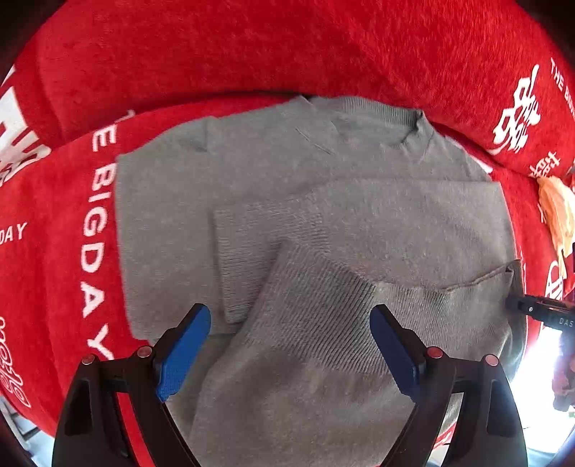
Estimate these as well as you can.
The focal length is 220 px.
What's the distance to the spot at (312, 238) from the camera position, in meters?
0.164 meters.
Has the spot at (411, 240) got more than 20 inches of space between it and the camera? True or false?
False.
